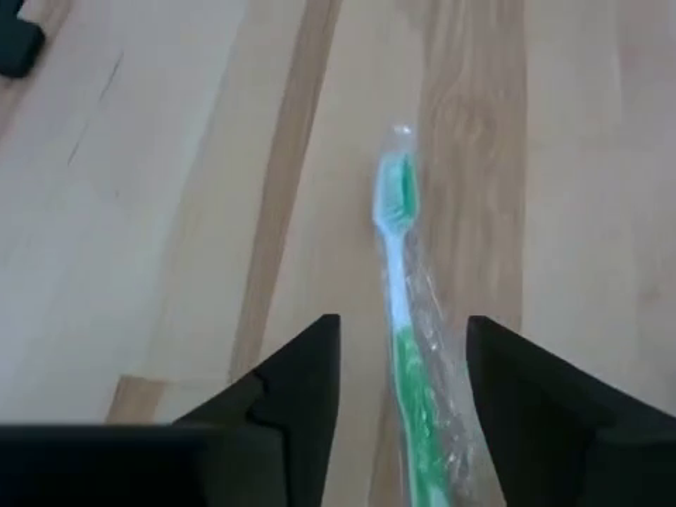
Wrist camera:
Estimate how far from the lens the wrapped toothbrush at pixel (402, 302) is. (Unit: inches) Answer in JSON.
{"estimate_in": 6}

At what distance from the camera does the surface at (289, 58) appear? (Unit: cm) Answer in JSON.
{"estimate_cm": 20}

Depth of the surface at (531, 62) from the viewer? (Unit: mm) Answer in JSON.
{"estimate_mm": 201}

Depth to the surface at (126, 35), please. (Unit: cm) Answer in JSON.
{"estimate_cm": 21}

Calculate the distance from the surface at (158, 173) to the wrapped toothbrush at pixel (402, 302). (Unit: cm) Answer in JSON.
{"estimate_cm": 11}

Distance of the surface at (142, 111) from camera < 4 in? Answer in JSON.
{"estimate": false}

